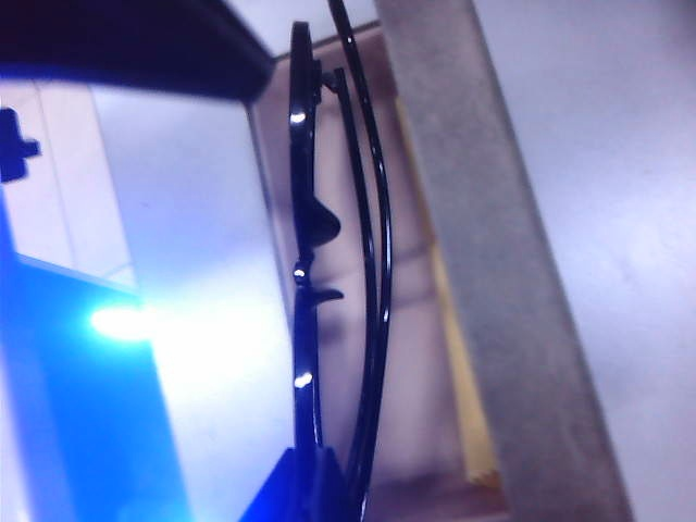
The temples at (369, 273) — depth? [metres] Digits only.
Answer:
0.163
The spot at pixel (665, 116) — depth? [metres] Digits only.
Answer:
0.149
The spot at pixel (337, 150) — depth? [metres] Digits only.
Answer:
0.183
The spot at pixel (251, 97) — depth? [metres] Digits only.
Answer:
0.107
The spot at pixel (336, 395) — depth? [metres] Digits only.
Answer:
0.169
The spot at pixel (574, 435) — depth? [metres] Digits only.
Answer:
0.074
